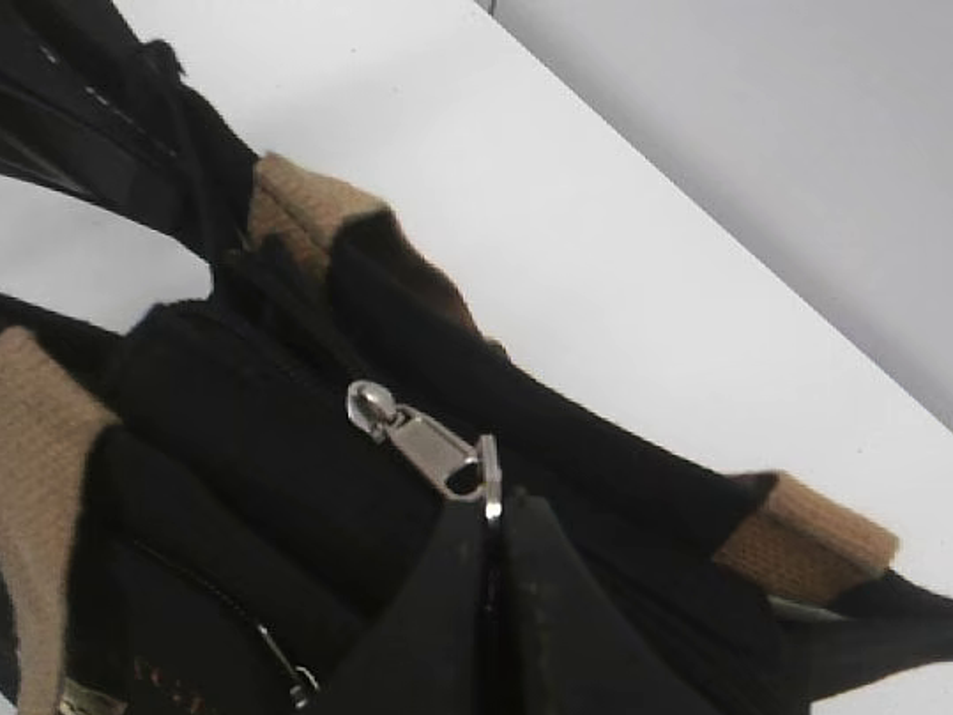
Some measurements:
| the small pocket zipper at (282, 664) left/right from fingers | left: 4.1 centimeters |
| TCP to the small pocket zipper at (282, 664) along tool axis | 3.2 centimeters |
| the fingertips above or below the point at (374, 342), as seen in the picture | below |
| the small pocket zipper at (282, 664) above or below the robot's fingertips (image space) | below |
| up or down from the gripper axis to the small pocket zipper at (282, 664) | down |
